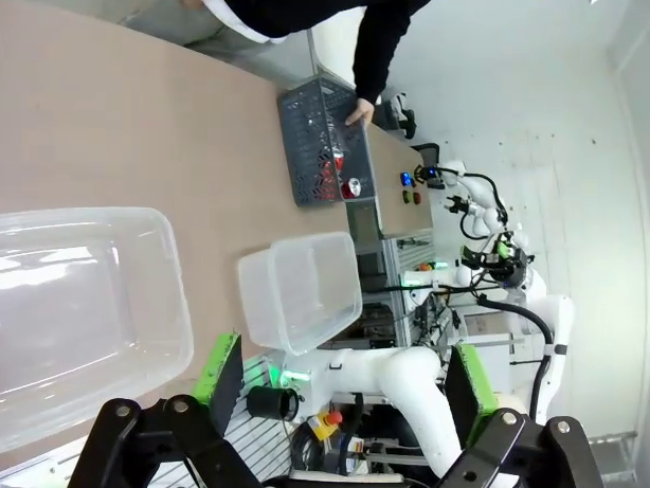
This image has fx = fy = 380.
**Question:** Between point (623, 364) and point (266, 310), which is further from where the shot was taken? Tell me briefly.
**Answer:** The more distant is point (623, 364).

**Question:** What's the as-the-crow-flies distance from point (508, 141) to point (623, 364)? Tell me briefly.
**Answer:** Estimated: 2558 millimetres.

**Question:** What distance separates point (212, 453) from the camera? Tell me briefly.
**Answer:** About 84 millimetres.

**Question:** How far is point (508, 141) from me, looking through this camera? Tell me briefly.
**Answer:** 3314 millimetres from the camera.

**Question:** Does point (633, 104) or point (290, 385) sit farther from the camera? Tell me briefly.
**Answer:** Point (633, 104), it's more distant.

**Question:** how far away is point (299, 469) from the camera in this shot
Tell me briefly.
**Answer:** Roughly 969 millimetres from the viewpoint.

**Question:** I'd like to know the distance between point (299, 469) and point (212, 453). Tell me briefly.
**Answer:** About 1067 millimetres.

